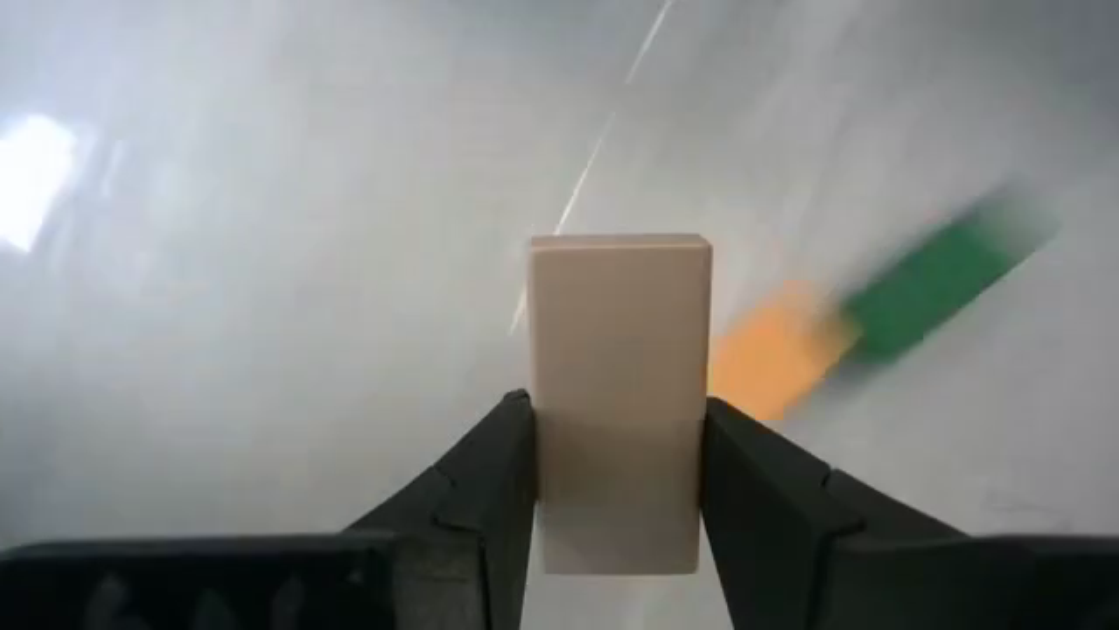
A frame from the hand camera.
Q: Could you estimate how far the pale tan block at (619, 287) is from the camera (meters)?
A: 0.09 m
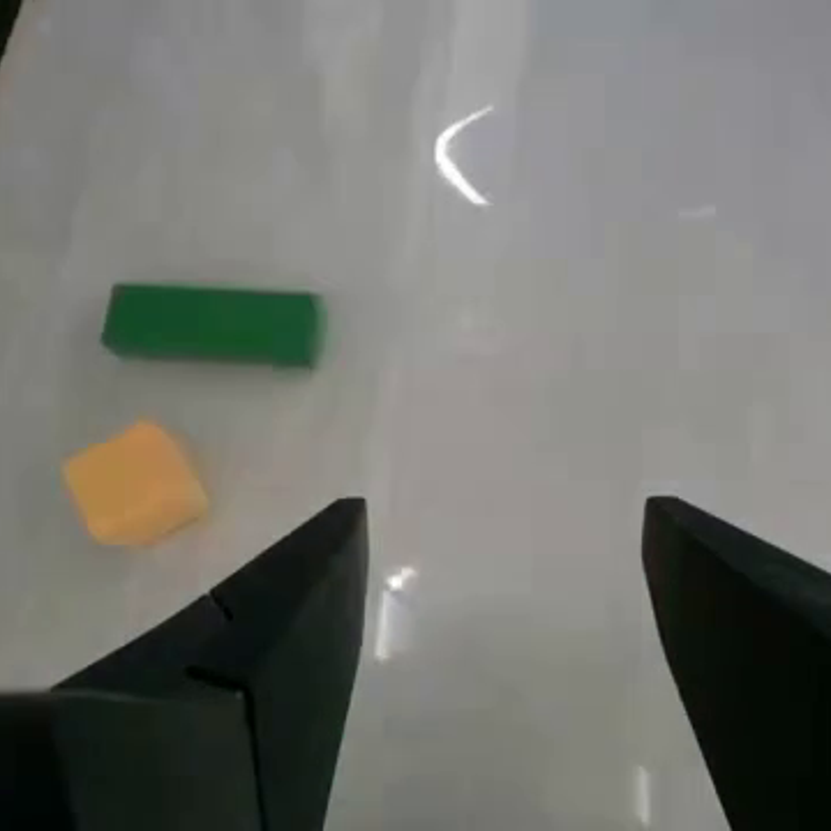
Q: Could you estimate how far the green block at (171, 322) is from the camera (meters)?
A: 0.26 m
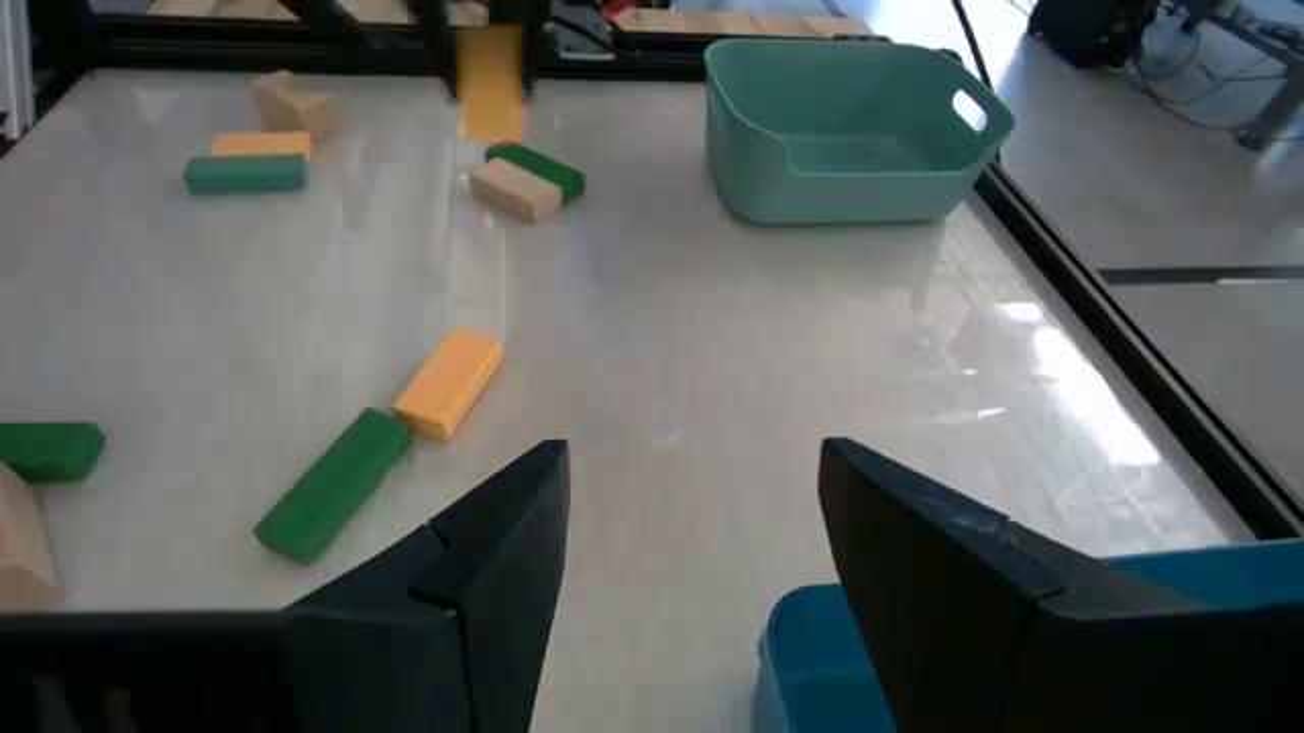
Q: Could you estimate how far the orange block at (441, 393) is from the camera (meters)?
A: 0.33 m
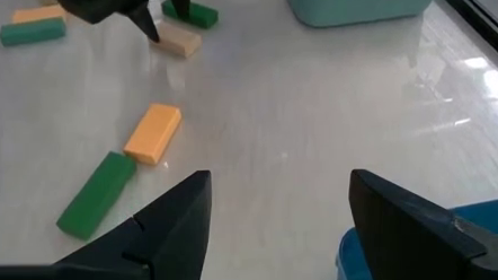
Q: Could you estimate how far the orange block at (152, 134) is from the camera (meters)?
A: 0.33 m
